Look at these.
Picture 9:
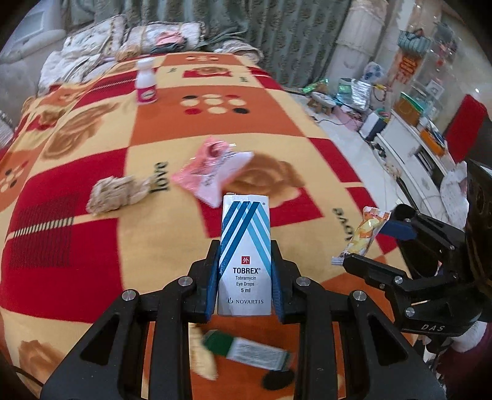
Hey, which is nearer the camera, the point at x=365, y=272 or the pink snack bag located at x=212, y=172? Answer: Should be the point at x=365, y=272.
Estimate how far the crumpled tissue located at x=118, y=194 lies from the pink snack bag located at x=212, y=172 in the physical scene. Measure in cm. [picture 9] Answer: 11.2 cm or so.
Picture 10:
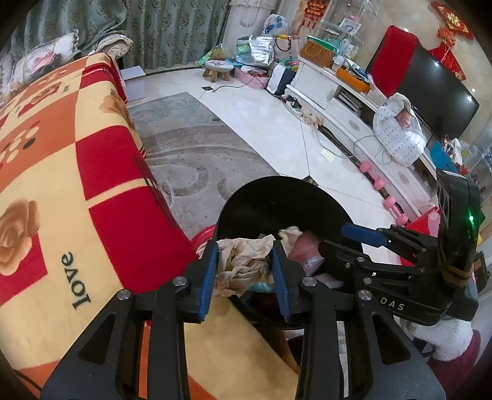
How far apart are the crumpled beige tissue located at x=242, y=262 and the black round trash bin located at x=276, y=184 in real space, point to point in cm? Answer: roughly 17.2 cm
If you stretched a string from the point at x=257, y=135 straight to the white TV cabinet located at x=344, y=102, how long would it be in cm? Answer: About 78.2 cm, straight-line.
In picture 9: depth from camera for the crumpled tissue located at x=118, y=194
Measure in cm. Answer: I'd estimate 17.8 cm.
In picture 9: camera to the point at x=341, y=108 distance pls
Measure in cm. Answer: About 160.5 cm from the camera.
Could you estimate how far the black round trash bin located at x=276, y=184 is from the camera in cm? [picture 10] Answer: It's roughly 26.3 cm from the lens.
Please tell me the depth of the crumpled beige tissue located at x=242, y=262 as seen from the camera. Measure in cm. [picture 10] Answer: It's 10.8 cm away.
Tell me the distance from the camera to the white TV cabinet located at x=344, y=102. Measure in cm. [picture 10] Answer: Its depth is about 116.5 cm.
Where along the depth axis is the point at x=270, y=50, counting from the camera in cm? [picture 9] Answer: Roughly 153.1 cm.
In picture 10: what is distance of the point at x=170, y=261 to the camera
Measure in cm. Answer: Close to 15.3 cm.
